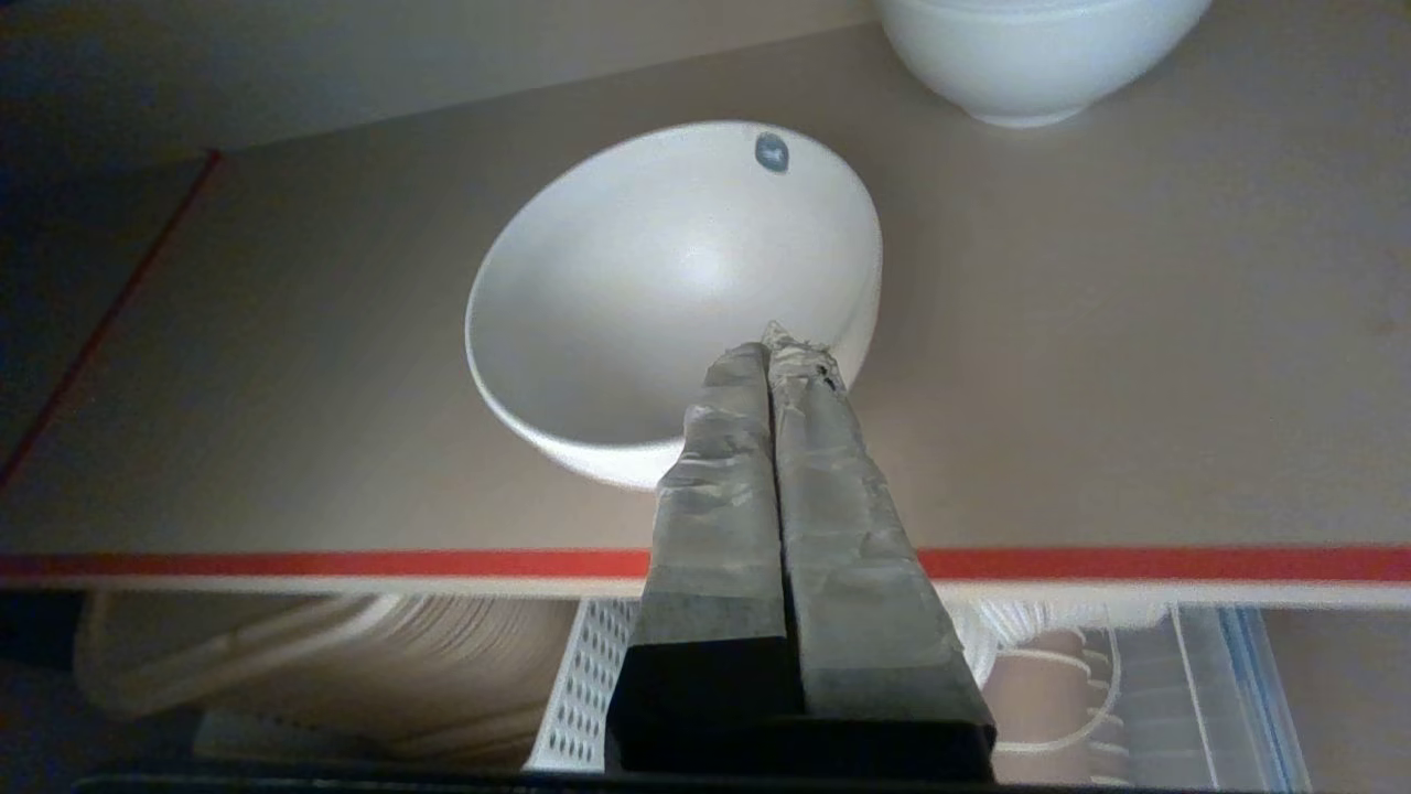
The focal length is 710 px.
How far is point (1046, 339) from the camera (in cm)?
22.2
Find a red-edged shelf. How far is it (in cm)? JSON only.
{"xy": [277, 376], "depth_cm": 30.9}
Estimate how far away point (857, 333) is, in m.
0.183
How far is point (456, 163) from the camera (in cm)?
36.9
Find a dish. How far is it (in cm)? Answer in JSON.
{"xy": [648, 288], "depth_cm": 24.7}
